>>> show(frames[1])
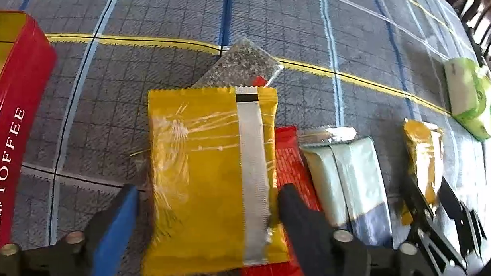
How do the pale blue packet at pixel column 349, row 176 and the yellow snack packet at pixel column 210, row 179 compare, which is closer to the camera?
yellow snack packet

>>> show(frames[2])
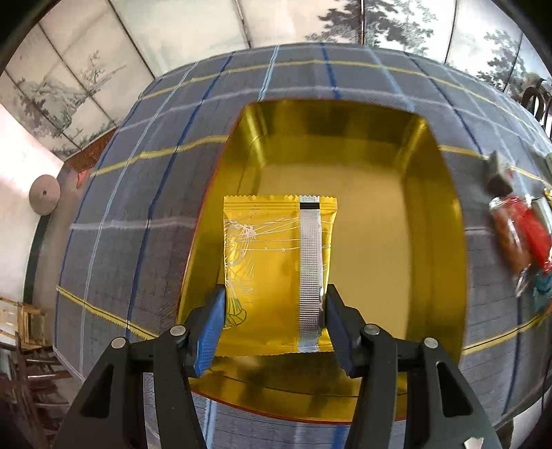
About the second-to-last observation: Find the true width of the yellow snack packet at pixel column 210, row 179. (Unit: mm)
59

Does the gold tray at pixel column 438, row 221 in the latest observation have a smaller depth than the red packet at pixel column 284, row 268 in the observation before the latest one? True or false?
false

